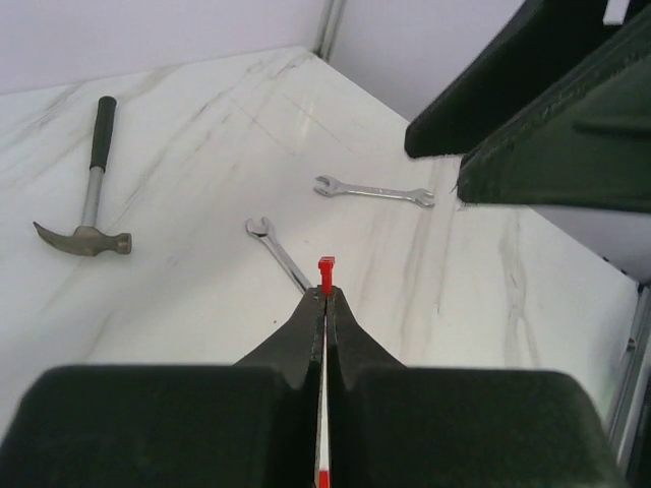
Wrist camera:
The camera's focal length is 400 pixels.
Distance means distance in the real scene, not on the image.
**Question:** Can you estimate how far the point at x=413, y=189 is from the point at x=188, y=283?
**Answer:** ~0.336 metres

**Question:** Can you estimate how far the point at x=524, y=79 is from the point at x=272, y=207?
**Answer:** ~0.343 metres

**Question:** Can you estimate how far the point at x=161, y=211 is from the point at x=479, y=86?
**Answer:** ~0.351 metres

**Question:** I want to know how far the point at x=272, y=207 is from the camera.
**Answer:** ~0.466 metres

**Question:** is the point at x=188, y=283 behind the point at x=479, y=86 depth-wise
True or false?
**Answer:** True

